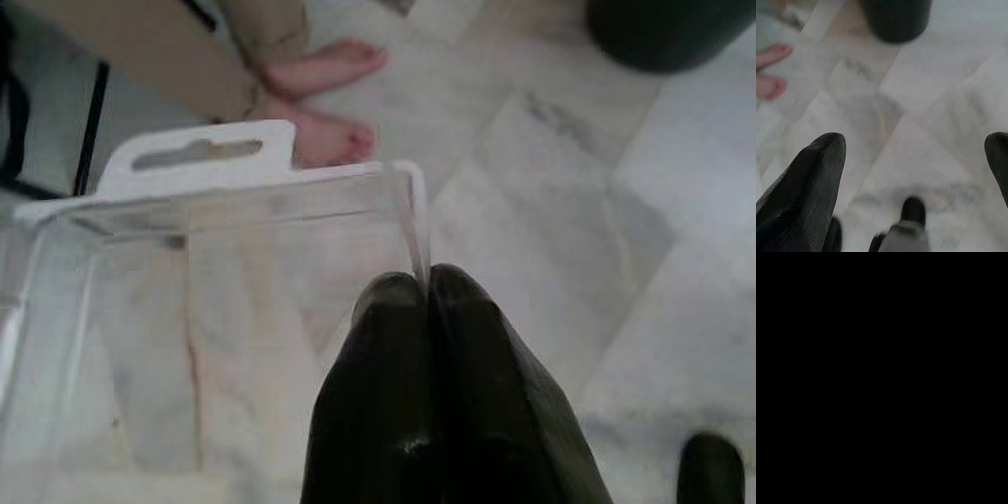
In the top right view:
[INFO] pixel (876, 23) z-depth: 27.8 inches
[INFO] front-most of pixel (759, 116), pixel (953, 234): pixel (953, 234)
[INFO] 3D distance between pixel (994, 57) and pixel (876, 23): 16.5 inches
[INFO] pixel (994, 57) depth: 28.5 inches
